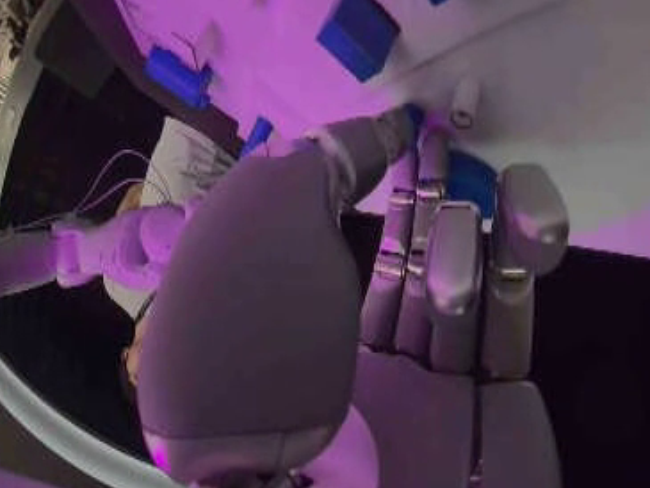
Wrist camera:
> is the blue block at (358, 31) thinner than 0.4 in across
1) Yes
2) No
2) No
> How far is the blue block at (358, 31) from me, looking through this camera?
1) 5.3 in
2) 2.8 in
2) 2.8 in
